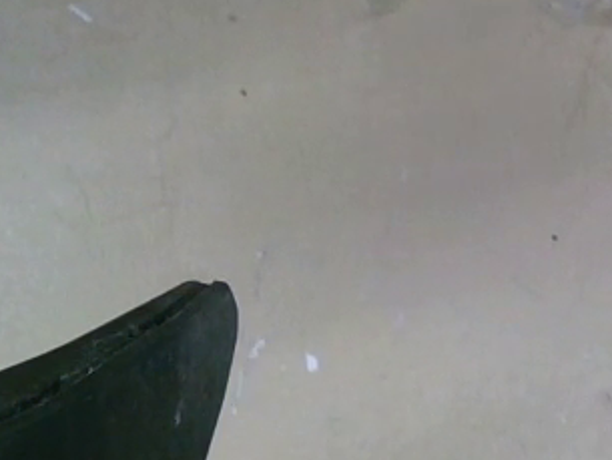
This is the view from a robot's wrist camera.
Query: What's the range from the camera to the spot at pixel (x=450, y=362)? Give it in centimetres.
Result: 36.3
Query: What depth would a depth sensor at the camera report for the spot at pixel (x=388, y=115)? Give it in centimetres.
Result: 35.2
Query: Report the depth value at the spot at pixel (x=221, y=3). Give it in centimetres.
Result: 34.2
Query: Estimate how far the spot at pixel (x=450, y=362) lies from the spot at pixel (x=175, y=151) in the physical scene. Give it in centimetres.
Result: 13.9
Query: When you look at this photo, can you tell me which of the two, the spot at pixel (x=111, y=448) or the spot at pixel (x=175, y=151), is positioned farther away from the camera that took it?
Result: spot at pixel (x=175, y=151)
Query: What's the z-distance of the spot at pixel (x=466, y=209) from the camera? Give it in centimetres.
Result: 35.9
